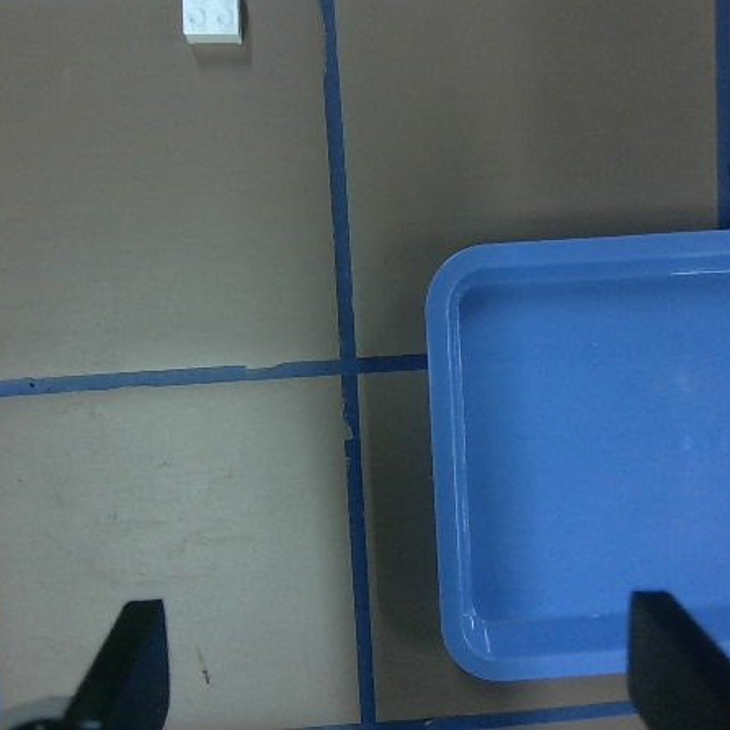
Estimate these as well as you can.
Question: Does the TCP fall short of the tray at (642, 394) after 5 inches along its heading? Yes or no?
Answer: yes

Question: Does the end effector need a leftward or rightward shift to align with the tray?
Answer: To bring the tool in line with the tray, nudge it right.

